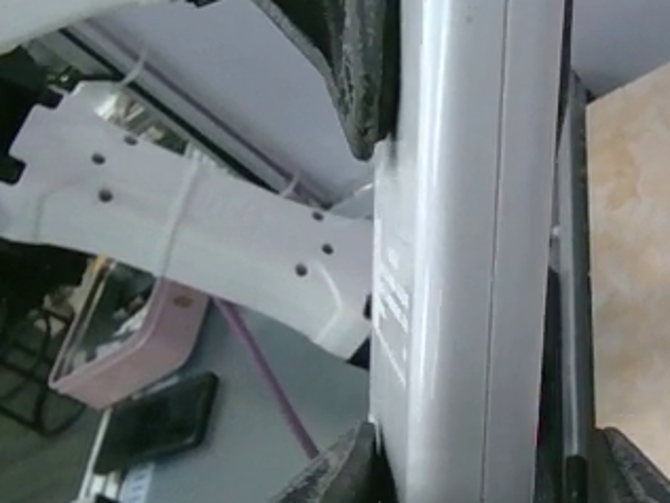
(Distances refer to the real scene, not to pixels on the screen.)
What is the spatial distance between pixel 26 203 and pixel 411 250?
0.389 m

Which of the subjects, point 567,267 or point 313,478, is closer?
point 313,478

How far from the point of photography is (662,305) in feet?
1.804

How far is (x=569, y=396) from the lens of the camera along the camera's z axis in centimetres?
55.9

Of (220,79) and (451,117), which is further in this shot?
(220,79)

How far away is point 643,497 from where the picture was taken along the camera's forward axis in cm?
10.3

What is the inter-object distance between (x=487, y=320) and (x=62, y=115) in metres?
0.413

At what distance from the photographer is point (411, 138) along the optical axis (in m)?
0.113

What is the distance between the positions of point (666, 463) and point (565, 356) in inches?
4.48

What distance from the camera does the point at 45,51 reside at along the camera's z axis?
0.790m

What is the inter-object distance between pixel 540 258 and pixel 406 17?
0.035 metres

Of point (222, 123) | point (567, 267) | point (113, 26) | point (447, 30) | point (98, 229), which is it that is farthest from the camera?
point (222, 123)

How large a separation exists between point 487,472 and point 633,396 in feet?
1.489

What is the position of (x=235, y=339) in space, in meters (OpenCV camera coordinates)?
(-0.092, 0.086, 0.919)

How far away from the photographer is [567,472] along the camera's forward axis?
0.532 metres

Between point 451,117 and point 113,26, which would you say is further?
point 113,26

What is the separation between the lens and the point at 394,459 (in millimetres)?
124

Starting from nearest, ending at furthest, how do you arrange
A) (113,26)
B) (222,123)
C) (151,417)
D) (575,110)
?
(575,110) → (113,26) → (222,123) → (151,417)

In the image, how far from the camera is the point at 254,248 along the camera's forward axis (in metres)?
0.486

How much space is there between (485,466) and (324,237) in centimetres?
39.5

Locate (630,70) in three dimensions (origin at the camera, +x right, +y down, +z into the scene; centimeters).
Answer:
(24.5, -15.1, 74.0)

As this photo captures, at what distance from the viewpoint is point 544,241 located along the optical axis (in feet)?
0.354

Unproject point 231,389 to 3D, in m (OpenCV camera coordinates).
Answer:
(-0.092, 0.129, 0.872)
